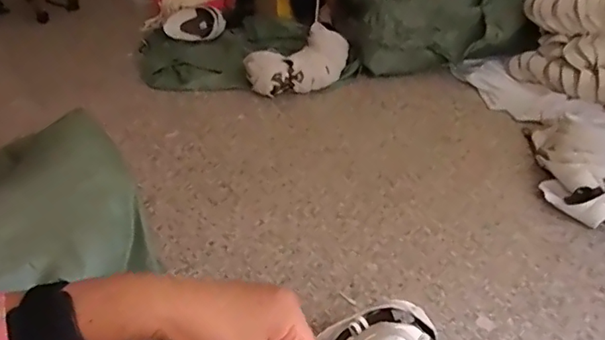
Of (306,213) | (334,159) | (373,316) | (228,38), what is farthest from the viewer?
(228,38)

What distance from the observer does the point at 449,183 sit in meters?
1.318

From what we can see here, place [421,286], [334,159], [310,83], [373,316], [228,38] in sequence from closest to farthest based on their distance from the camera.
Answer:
[373,316] < [421,286] < [334,159] < [310,83] < [228,38]

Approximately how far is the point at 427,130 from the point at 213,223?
2.378 ft

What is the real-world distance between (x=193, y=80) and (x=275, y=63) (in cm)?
27.9

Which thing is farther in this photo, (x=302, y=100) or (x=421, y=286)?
(x=302, y=100)

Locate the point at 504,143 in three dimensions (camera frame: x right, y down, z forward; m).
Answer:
(0.597, -0.079, 1.470)

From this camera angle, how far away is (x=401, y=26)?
1.701 m

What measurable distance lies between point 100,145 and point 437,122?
3.382 feet

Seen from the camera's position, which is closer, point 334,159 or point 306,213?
point 306,213

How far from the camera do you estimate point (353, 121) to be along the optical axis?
1.513m

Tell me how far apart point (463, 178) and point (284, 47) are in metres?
0.856

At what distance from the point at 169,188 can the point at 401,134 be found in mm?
688

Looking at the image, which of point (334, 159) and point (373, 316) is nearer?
point (373, 316)

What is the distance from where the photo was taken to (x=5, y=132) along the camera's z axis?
1.442 m

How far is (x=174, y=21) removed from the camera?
6.018 feet

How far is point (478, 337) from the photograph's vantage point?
37.74 inches

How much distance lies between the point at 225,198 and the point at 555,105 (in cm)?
115.5

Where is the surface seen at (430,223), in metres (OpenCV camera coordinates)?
(0.308, 0.128, 1.198)

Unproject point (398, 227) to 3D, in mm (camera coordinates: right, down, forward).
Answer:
(227, 138, 1184)

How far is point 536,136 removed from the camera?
149.0cm

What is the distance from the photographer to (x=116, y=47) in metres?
1.729

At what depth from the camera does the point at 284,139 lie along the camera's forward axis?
4.711 ft
